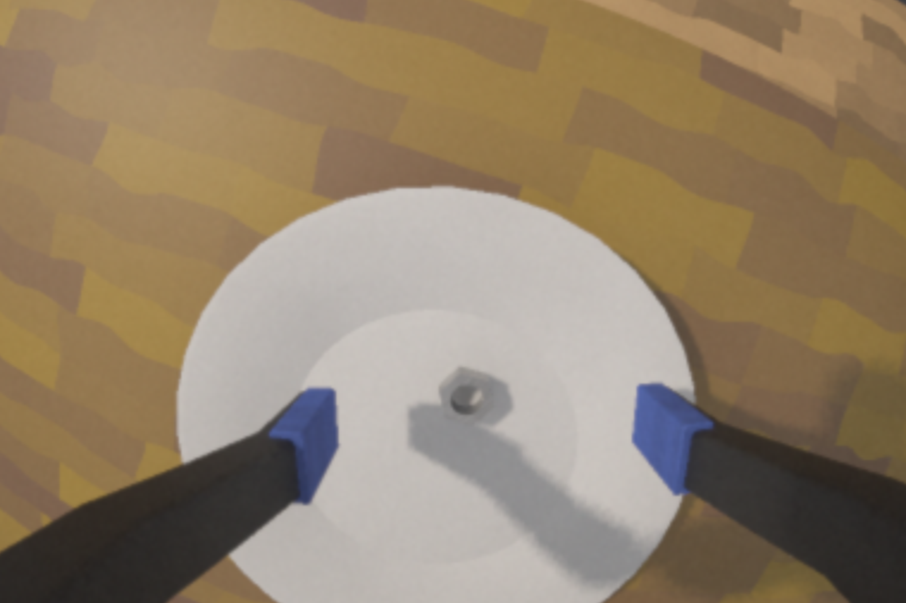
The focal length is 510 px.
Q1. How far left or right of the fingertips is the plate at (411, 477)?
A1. My estimate is 2.4 cm to the left.

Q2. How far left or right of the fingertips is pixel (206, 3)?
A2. My estimate is 10.3 cm to the left.

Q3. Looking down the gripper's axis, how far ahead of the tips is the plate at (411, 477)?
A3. 3.3 cm forward.

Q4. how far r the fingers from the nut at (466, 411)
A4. My estimate: 2.9 cm.

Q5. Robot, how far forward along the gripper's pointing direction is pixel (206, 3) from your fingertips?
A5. That'd be 3.7 cm.

